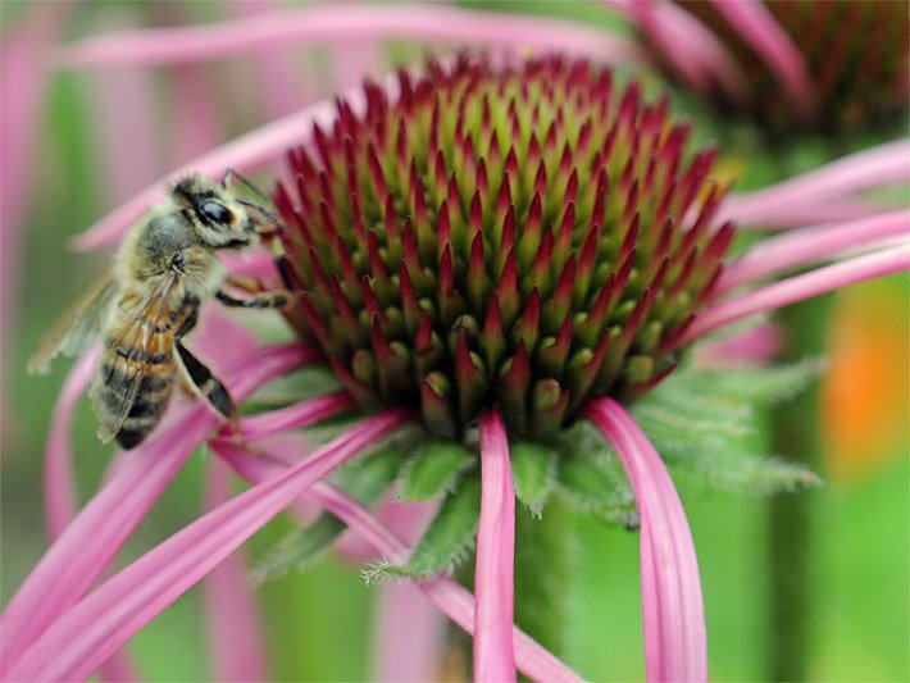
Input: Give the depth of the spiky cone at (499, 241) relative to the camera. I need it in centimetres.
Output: 13.0
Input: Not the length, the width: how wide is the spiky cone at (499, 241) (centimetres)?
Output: 2.8
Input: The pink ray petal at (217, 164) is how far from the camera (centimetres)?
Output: 15.0
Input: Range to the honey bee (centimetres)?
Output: 13.0
